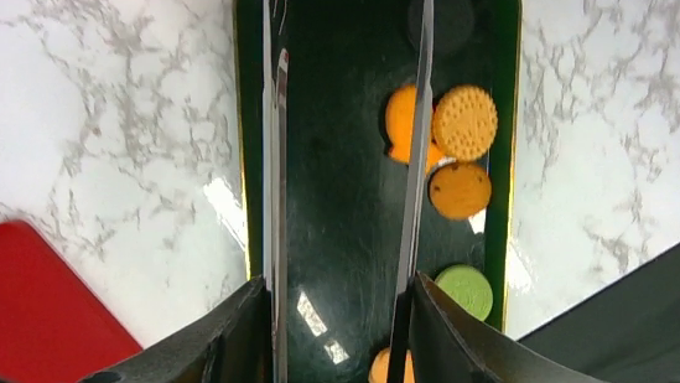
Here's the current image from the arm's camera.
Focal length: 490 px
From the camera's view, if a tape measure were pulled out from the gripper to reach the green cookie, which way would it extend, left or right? right
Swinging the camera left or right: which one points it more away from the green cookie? left
